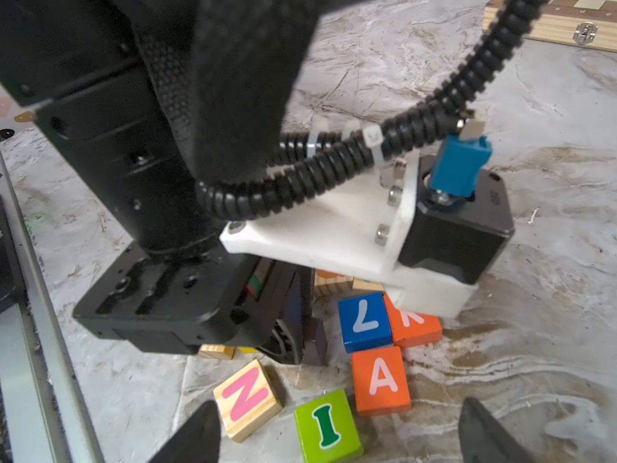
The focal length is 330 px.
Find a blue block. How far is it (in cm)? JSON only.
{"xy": [364, 328], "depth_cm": 19.9}
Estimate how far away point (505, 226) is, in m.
0.096
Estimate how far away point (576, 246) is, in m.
0.226
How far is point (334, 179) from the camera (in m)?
0.088
